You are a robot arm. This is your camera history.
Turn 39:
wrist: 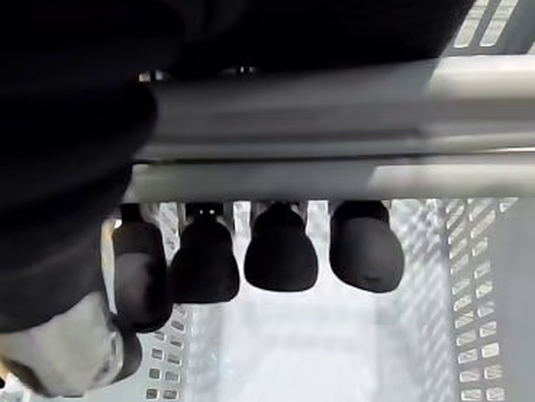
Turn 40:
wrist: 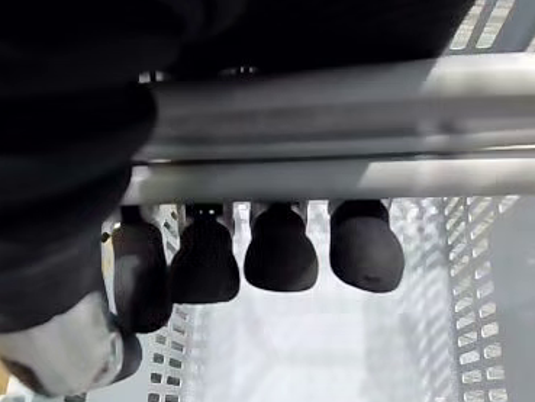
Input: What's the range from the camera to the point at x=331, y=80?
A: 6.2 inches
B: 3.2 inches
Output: B
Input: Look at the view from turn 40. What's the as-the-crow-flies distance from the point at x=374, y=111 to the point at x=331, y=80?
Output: 0.4 inches
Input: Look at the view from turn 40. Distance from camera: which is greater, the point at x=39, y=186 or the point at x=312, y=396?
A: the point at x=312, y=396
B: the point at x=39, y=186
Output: A
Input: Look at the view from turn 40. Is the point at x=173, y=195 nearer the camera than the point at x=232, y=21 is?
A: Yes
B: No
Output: B
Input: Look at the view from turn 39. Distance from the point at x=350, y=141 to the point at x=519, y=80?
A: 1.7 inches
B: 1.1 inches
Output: B
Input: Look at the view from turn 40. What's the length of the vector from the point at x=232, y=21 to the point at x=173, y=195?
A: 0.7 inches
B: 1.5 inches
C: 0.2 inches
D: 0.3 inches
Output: B
